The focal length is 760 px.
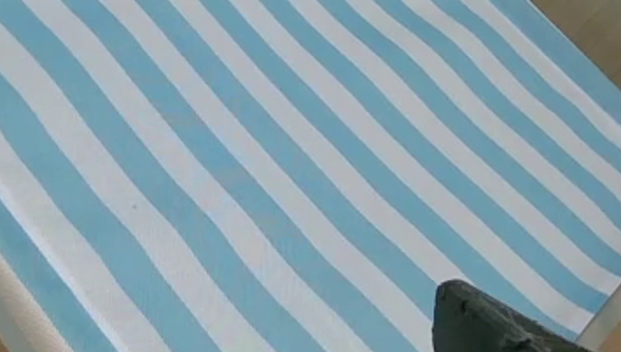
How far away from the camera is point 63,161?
0.31 m

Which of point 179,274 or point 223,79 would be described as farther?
point 223,79

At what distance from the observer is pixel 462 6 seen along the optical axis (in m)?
0.53

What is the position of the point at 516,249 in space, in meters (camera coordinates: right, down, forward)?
(0.109, 0.040, 0.416)

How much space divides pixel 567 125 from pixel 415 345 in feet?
0.72

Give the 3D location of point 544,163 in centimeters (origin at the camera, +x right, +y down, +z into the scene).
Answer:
(13.8, -0.7, 46.8)

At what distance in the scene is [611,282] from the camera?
42.7cm

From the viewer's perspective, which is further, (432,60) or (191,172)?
(432,60)

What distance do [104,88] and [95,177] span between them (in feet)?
0.18

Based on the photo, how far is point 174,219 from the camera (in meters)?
0.33

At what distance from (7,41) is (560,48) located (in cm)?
36.5

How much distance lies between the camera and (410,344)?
0.34 m

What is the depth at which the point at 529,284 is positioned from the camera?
1.325ft

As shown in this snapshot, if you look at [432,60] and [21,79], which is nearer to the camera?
[21,79]

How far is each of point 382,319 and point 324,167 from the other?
0.09m

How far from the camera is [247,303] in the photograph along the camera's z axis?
318 millimetres

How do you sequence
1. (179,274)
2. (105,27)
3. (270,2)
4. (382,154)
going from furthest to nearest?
(270,2)
(382,154)
(105,27)
(179,274)

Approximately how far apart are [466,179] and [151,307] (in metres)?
0.21

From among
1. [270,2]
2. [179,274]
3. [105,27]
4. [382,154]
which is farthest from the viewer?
[270,2]

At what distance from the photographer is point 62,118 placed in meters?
0.33

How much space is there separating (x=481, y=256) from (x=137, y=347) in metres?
0.20

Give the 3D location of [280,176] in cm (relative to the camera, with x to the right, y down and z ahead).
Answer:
(-1.6, 0.0, 37.7)

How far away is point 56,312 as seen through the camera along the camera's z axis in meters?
0.27
